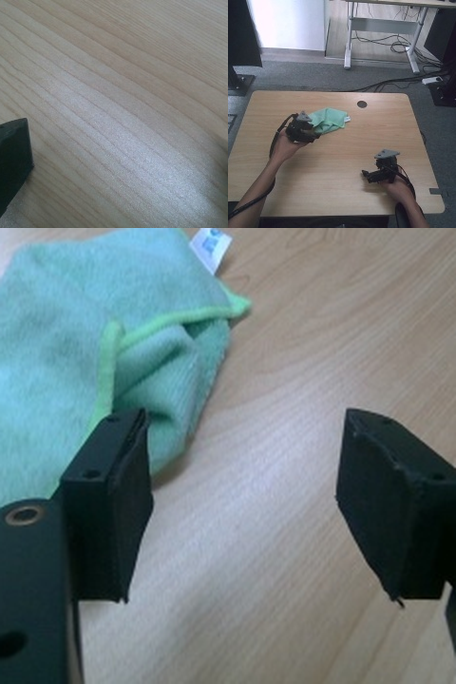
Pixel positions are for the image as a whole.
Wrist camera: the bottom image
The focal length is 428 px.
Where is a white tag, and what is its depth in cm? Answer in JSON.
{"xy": [213, 242], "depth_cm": 25.6}
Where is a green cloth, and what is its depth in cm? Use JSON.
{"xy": [38, 378], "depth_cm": 16.5}
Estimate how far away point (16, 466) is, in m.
0.142
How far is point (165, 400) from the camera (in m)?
0.185
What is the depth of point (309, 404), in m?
0.215
